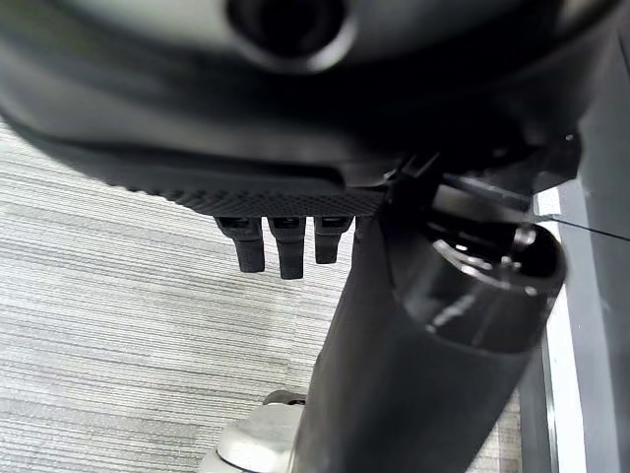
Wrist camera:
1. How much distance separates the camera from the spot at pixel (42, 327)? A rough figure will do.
About 20in.
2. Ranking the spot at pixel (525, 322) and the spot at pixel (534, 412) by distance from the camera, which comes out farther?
The spot at pixel (534, 412).
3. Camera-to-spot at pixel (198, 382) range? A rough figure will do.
About 22in.
